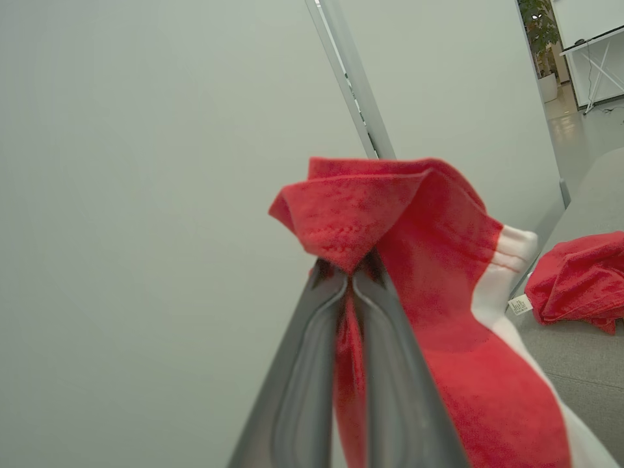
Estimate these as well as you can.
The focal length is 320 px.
<question>Determine whether point 350,95 is positioned at a distance of less than 30 cm from the camera.</question>
<answer>No</answer>
<question>What is the range offset of point 190,17 behind point 17,116, in cm? A rough figure will do.</question>
<answer>9 cm</answer>
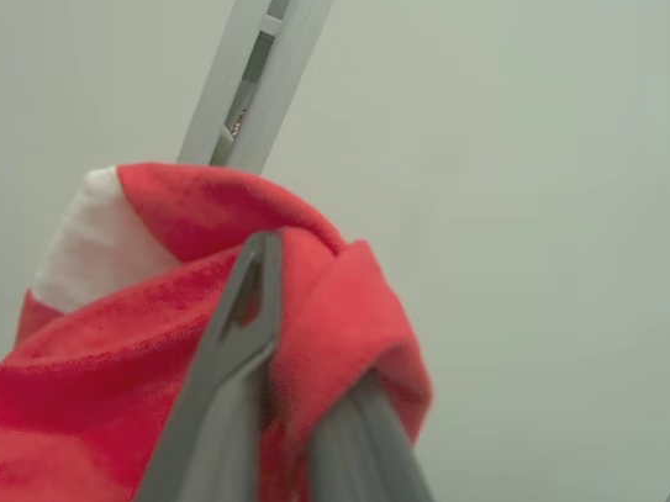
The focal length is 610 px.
<question>Determine whether point 260,151 is positioned at a distance of less than 100 cm from the camera.</question>
<answer>Yes</answer>
<question>What is the range offset of point 589,311 behind point 254,16, in cm? A rough figure will do.</question>
<answer>35 cm</answer>
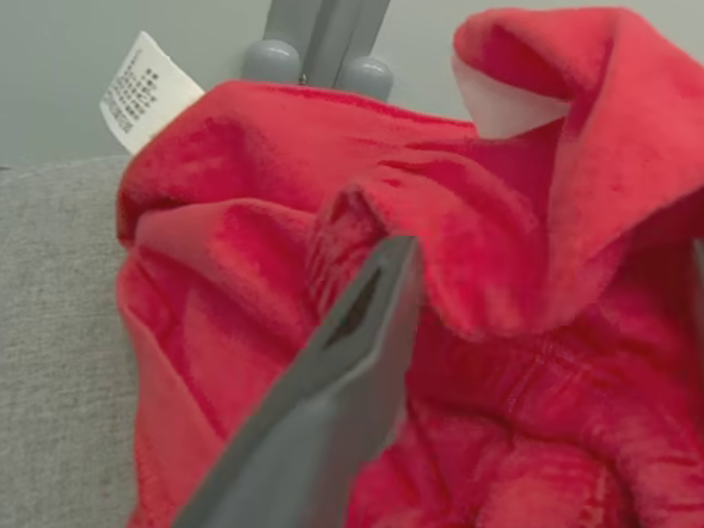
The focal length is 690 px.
<question>Determine whether point 215,18 is positioned at a distance of less than 24 cm from the camera.</question>
<answer>No</answer>
